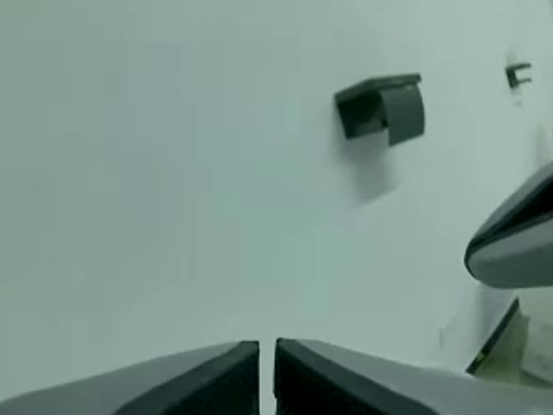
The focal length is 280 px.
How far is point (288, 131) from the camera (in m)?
0.51
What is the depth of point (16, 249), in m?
0.32
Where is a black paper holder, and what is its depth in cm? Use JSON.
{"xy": [381, 108], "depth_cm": 49.1}
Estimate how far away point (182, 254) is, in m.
0.43
